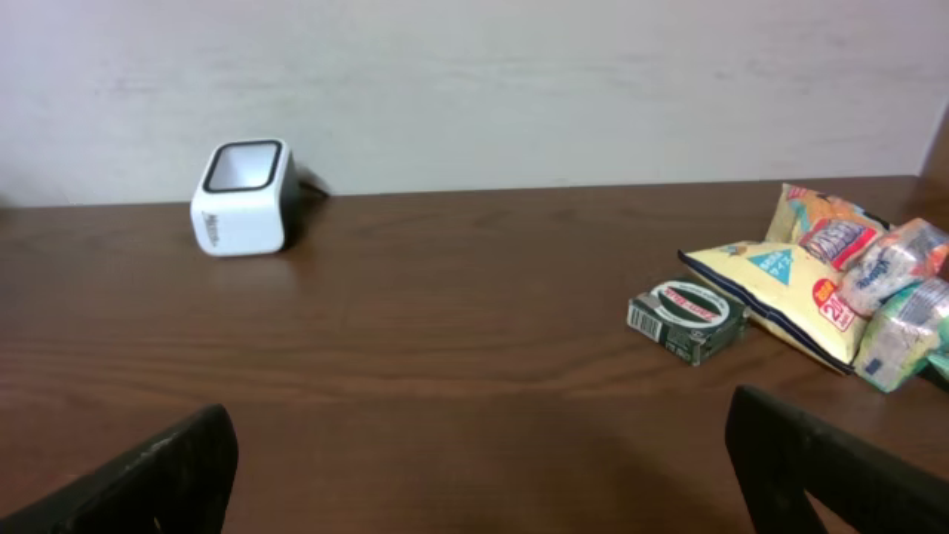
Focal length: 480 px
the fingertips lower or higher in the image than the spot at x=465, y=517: higher
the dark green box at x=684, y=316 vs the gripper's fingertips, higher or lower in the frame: higher
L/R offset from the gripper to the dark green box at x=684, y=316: right by 6.1 in
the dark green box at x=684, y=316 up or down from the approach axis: down
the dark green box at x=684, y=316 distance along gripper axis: 9.1 in
